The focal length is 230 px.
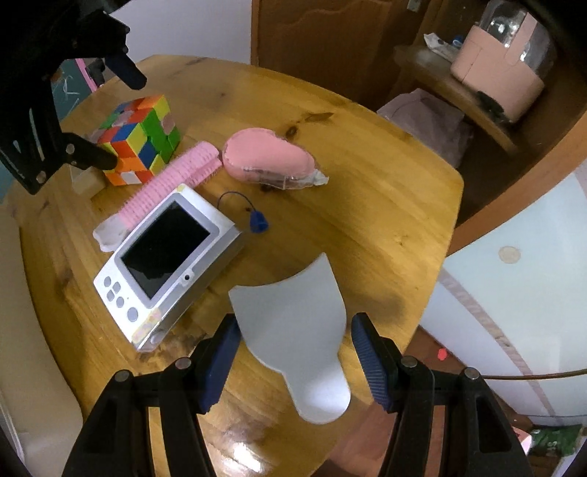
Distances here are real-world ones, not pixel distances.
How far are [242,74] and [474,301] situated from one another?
2.332ft

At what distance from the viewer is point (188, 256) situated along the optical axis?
0.360ft

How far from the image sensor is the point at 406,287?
142 millimetres

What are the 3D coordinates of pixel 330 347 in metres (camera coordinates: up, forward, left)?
(-0.044, 0.107, -0.017)

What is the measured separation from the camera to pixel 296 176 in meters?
0.147

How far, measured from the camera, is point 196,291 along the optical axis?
0.379ft

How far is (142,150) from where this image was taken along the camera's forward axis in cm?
12.0

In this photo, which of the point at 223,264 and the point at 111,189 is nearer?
the point at 223,264

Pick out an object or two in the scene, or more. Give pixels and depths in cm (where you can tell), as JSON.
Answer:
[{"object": "cord", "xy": [259, 222]}, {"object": "dark screen", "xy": [165, 253], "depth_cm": 10.9}, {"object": "pink appliance", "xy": [503, 73]}]

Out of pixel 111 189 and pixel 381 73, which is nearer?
pixel 111 189

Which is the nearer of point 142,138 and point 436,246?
point 142,138

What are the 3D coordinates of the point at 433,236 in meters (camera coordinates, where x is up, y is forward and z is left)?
(0.018, 0.159, -0.111)

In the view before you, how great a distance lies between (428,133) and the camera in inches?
19.47

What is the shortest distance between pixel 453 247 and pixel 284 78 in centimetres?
43.3

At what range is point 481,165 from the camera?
1.123 ft

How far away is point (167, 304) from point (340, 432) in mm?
123

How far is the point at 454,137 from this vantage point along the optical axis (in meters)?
0.499

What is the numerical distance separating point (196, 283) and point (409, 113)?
0.710 meters
